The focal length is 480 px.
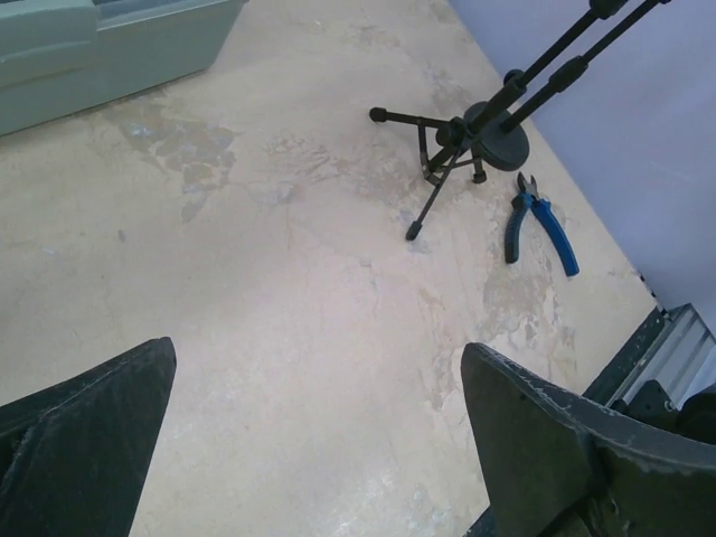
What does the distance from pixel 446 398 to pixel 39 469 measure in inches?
17.09

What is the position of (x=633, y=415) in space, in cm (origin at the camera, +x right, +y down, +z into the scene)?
(33.3, 17.8, 59.0)

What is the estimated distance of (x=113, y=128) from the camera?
0.418 meters

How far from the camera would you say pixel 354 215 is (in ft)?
1.682

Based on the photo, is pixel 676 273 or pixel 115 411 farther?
pixel 676 273

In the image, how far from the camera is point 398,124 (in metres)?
0.607

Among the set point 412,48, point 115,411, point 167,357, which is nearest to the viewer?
point 115,411

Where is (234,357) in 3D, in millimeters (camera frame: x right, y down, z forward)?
(-102, 73, 392)

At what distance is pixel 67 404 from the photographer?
3.51 inches

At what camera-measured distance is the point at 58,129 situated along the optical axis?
394 millimetres

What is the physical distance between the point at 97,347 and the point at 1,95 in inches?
7.30

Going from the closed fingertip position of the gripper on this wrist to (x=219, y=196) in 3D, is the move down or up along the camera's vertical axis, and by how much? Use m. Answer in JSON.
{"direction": "up", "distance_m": 0.092}

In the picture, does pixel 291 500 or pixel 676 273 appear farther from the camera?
pixel 676 273

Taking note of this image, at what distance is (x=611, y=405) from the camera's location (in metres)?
0.593

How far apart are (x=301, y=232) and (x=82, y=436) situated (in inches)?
15.21

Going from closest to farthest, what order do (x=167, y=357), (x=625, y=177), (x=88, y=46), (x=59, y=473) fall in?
(x=59, y=473)
(x=167, y=357)
(x=88, y=46)
(x=625, y=177)

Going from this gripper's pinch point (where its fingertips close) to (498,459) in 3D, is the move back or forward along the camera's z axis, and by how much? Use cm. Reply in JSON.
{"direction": "back", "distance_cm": 3.3}

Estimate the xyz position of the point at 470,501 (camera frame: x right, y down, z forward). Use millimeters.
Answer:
(104, 216, 447)

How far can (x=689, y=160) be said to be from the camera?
68.8 centimetres

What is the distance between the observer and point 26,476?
76 mm

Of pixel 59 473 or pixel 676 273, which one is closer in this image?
pixel 59 473

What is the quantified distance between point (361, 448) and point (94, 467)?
34.3 centimetres

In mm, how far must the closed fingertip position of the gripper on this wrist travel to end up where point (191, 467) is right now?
255

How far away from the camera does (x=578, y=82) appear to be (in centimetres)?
75.6

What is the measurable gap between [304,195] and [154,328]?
20.1 centimetres

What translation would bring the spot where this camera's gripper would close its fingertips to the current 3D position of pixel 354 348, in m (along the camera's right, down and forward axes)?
(0.009, 0.049, 0.302)

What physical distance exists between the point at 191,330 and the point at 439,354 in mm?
246
